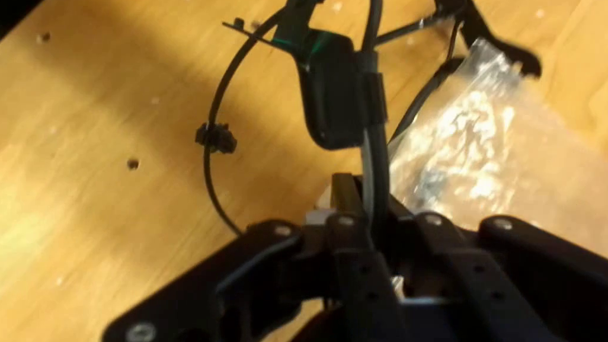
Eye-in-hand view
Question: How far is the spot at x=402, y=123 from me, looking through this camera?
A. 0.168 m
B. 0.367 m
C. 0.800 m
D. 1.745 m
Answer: B

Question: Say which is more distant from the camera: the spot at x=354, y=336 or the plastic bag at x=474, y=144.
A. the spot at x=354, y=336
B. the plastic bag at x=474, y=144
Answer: B

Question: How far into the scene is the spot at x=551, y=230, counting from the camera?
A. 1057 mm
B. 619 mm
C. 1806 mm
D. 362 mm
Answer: D

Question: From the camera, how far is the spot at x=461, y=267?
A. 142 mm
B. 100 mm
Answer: B

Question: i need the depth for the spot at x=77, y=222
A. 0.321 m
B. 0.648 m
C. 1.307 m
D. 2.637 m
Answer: A

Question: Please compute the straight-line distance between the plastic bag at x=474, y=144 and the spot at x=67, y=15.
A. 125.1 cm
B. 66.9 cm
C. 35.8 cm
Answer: C

